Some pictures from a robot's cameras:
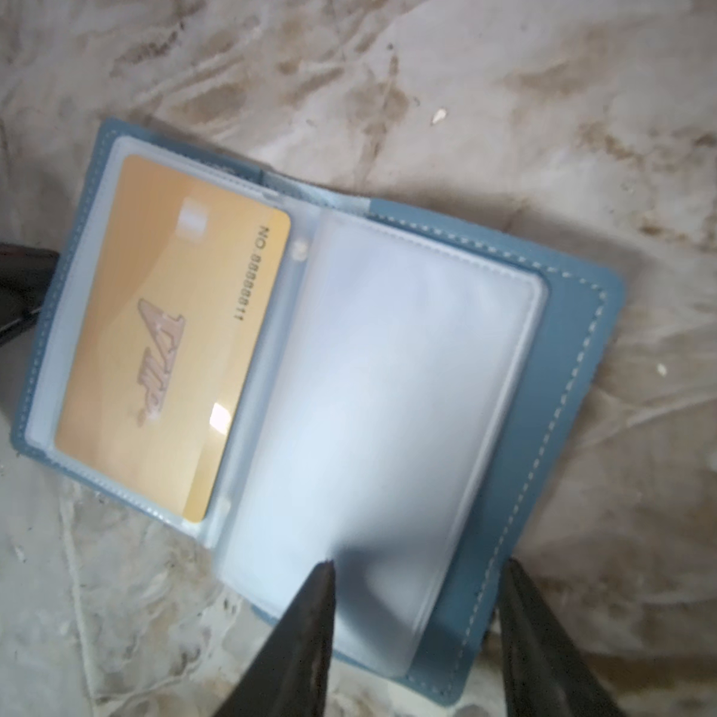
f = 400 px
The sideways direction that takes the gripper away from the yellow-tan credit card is right.
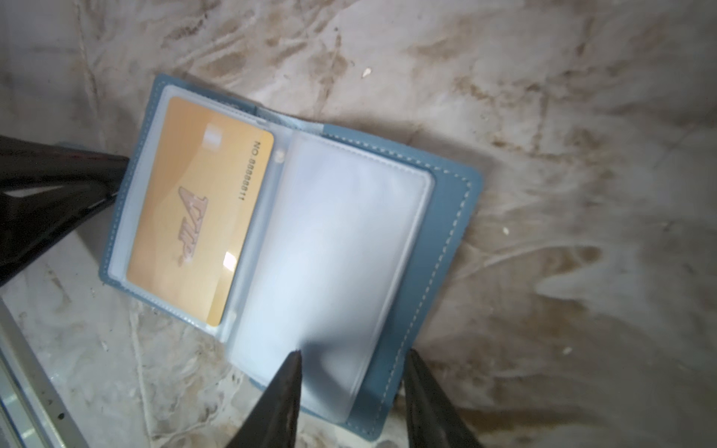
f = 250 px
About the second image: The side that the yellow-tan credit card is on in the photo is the left.
